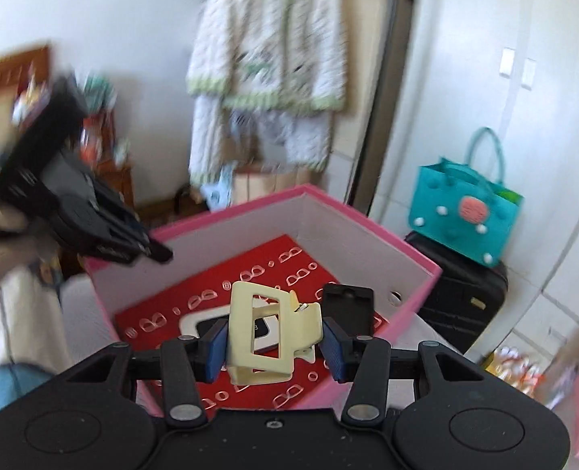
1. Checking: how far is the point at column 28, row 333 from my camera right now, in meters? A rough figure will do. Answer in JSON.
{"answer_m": 0.49}
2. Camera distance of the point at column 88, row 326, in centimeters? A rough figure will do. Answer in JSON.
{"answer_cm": 28}
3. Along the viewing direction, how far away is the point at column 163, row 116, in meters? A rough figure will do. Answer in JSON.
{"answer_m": 1.36}
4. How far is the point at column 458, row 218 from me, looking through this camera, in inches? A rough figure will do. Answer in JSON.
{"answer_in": 29}
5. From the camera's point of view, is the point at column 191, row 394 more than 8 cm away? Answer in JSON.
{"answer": false}
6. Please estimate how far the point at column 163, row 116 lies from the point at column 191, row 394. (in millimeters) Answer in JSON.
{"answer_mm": 1579}
